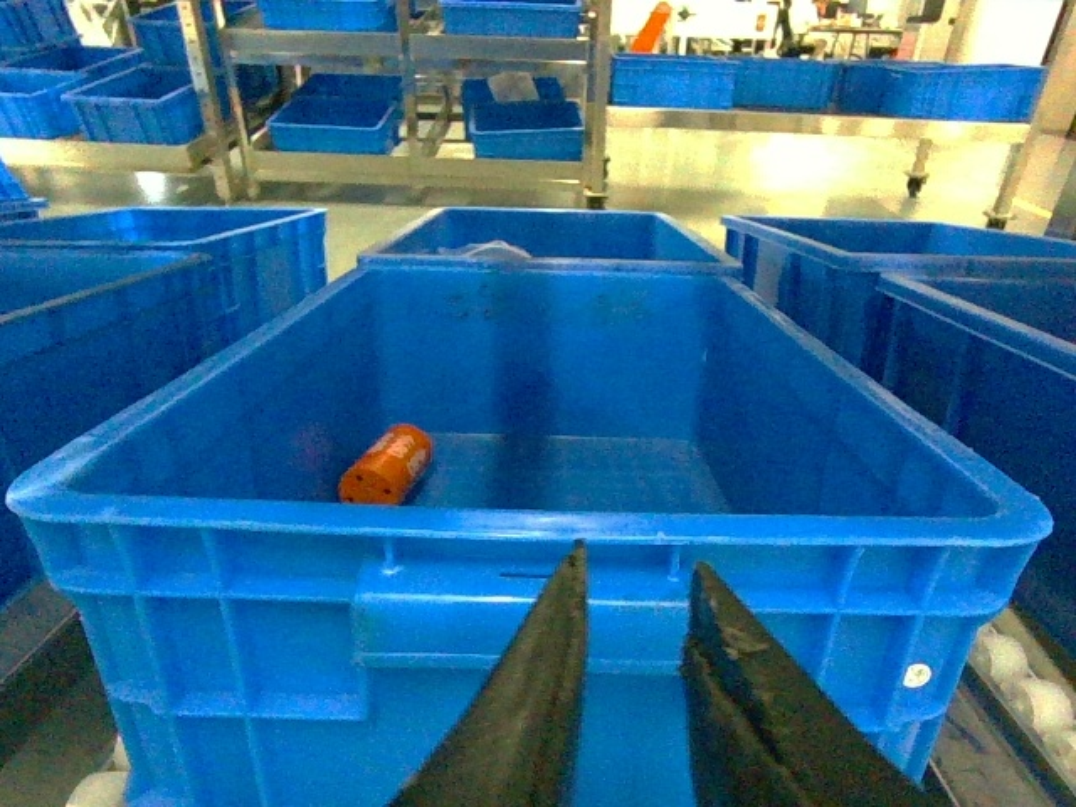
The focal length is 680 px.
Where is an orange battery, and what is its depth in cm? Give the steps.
Location: (394, 463)
Opposite edges: (367, 450), (408, 491)
Span in pixels = √((408 − 367)² + (491 − 450)²) = 58 px
Real span ≈ 4.2 cm
Distance from the camera = focal length × real span / span in pixels = 680 × 4.2 / 58 = 49.2 cm
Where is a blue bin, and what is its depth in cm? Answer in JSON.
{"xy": [816, 268], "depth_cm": 68.6}
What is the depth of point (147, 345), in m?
0.52
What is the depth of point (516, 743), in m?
0.06
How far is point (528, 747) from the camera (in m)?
0.07
